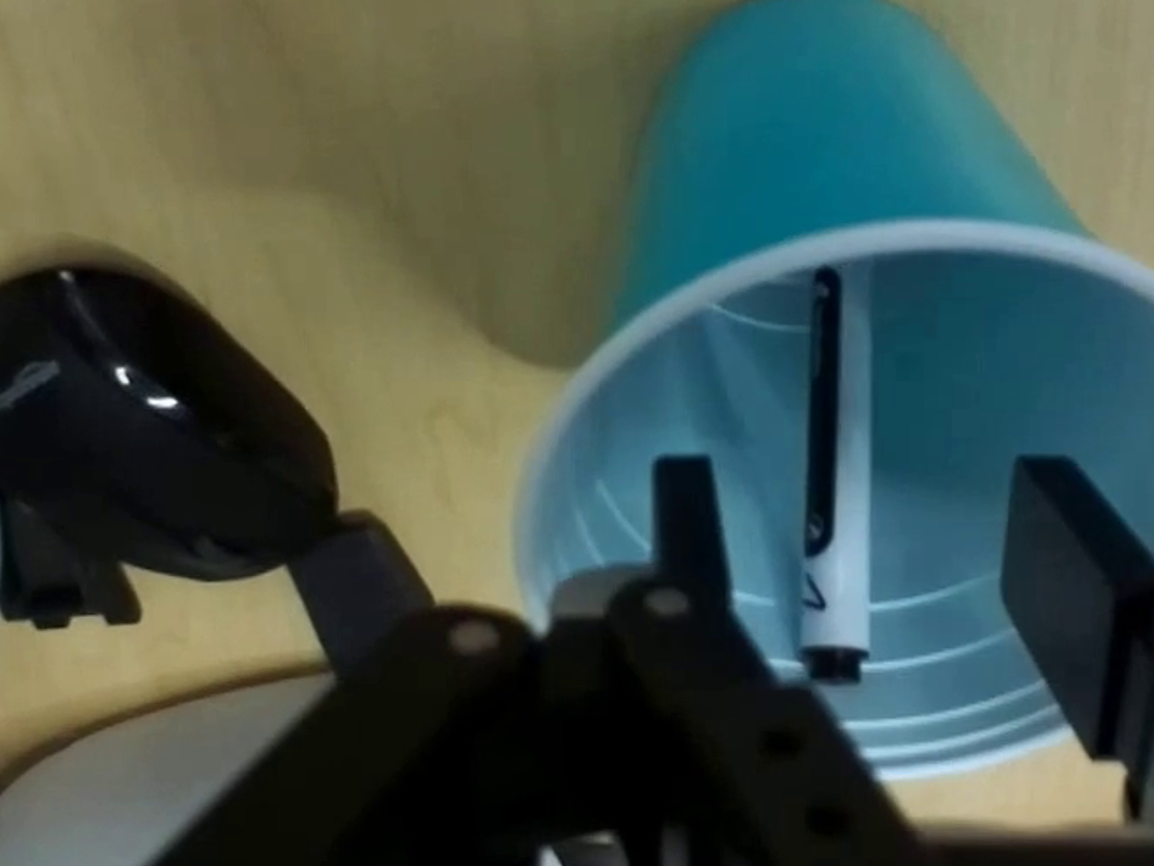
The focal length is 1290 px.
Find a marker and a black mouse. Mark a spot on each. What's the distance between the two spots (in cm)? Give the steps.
Marker: at (836, 476), depth ≈ 21.2 cm
Black mouse: at (143, 433), depth ≈ 26.7 cm
Offset across the image ≈ 13.5 cm
Depth offset = 26.7 - 21.2 = 5.5 cm
Total distance = √(offset across the image² + depth offset²) = √(13.5² + 5.5²) = 14.6 cm
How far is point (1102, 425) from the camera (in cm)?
19.3
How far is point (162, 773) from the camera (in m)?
0.337
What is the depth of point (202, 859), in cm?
9.1
